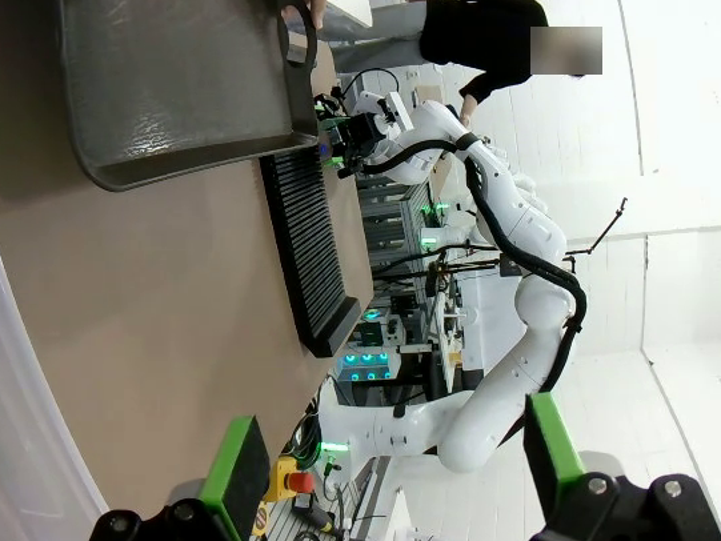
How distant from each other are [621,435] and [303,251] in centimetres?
370.9

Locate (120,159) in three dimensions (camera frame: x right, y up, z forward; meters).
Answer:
(-0.181, 0.084, 0.327)

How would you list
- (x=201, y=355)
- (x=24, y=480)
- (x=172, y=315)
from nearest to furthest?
(x=24, y=480) < (x=172, y=315) < (x=201, y=355)

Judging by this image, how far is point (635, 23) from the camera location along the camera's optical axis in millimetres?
3349

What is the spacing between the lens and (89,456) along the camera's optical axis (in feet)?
1.067

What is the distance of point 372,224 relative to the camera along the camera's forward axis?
9.166 ft

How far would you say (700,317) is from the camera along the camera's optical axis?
4055mm

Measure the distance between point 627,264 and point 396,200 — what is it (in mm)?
2776

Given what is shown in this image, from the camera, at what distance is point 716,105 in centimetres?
337.2

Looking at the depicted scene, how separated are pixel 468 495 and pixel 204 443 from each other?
341.7cm

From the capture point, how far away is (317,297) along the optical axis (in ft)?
2.496

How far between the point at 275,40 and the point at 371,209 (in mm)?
2190

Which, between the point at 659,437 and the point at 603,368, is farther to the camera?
the point at 603,368

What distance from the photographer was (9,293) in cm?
18.5

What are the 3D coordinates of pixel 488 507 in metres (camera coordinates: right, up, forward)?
(0.938, -1.756, 3.205)

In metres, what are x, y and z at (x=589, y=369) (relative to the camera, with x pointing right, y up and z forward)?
(2.244, -0.972, 4.309)

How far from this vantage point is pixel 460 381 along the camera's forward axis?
289.0 centimetres

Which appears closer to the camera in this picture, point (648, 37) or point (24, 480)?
point (24, 480)

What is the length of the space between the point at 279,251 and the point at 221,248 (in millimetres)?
148

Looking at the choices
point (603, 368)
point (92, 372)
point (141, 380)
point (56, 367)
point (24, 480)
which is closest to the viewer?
point (24, 480)

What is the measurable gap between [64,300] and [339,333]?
1.684 ft

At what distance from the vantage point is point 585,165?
12.865 ft
